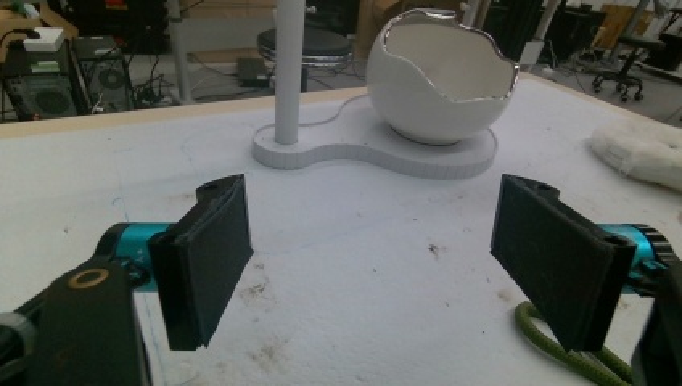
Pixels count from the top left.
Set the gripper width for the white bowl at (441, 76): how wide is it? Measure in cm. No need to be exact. Close to 13 cm.
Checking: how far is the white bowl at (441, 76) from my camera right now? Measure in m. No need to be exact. I'd say 0.37 m.
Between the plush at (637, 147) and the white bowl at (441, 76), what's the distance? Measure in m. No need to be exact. That's roughly 0.22 m.
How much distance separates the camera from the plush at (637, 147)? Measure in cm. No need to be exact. Looks like 37 cm.
